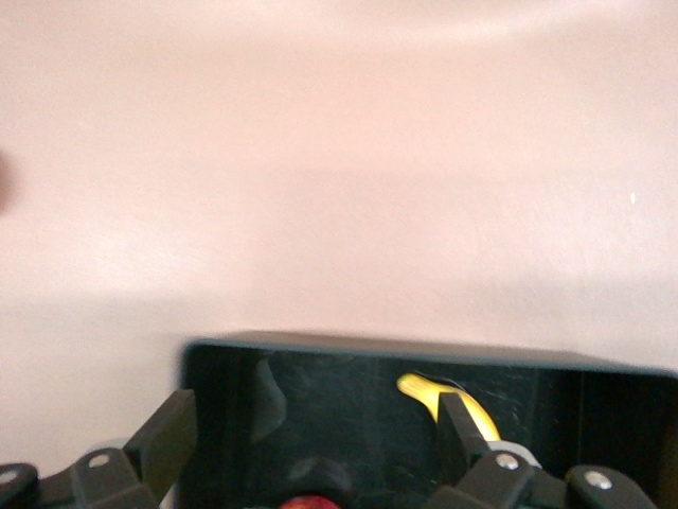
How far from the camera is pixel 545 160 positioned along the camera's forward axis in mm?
349

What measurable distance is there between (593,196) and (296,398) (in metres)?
0.306

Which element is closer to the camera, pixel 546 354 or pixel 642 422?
pixel 642 422

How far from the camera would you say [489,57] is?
35.4cm

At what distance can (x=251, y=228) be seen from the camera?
1.172 feet

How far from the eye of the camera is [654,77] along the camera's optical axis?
34.8 cm

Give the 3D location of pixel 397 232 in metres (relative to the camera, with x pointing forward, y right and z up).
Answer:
(0.352, 0.047, 0.022)

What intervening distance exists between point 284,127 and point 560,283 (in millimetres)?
272

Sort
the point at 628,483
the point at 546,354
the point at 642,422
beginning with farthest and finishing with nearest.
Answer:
1. the point at 546,354
2. the point at 642,422
3. the point at 628,483

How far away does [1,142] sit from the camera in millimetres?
368

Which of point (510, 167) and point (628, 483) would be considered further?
point (510, 167)

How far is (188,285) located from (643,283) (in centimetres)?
38.9

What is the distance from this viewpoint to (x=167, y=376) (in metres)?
0.356

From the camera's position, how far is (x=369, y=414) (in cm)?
34.6

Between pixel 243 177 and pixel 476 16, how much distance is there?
0.812 feet

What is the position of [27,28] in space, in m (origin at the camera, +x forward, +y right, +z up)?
(0.371, -0.286, 0.209)

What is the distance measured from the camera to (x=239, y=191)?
359 millimetres

